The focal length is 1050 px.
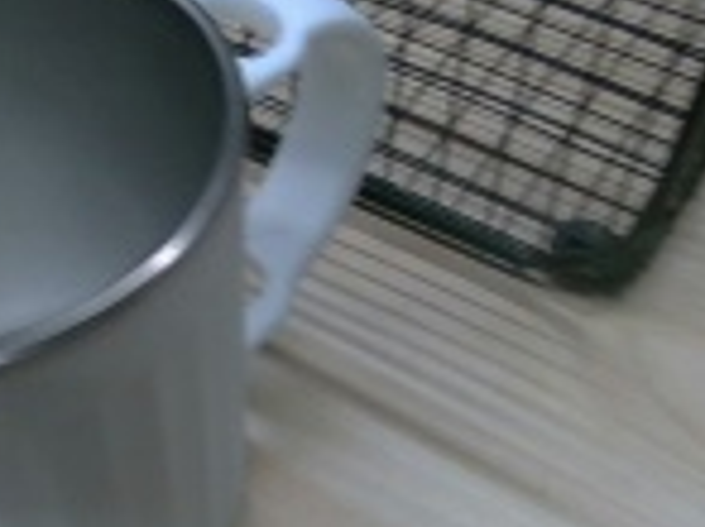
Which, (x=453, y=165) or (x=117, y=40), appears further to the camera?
(x=453, y=165)

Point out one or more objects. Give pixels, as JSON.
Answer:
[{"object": "basket", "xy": [496, 31]}]

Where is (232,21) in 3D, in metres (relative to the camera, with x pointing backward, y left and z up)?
(-0.179, 0.021, 0.040)

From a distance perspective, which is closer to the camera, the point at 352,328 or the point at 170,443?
the point at 170,443

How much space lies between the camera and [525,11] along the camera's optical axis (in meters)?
0.32

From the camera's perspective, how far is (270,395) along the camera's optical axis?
9.06 inches

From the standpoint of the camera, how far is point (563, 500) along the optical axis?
0.714ft

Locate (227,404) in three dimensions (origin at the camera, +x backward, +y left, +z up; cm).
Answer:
(-16.5, 2.0, -2.3)

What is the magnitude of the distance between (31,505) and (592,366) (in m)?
0.14

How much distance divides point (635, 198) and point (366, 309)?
0.07 meters

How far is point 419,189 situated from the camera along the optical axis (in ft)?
0.89

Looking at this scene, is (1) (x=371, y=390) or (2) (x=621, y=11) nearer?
(1) (x=371, y=390)

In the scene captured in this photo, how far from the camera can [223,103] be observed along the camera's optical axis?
0.14 meters

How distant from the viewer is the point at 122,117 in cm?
18.0

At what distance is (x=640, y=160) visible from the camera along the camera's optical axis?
10.95 inches

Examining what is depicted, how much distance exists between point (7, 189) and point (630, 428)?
0.452 ft

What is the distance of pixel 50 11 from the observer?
0.17 m

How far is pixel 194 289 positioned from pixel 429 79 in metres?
0.18
